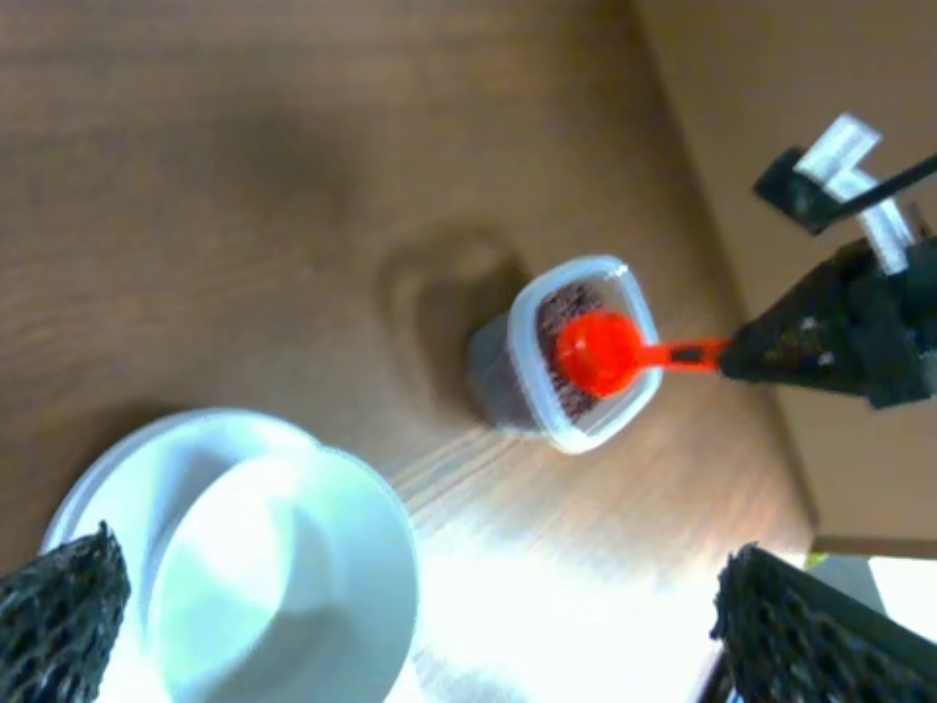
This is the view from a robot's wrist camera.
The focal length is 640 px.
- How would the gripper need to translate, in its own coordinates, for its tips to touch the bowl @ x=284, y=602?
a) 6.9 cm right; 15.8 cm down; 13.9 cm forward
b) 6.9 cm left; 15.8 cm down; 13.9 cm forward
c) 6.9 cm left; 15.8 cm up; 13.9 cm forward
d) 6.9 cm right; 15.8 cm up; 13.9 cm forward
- b)
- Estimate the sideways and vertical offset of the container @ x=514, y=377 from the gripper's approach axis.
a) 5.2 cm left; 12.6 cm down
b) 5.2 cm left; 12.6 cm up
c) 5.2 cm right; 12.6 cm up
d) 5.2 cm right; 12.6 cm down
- d)
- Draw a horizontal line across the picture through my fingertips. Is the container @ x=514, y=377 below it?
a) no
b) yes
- a)
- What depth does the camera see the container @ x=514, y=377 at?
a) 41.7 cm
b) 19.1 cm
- a)
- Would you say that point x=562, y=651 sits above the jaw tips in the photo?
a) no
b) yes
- a)
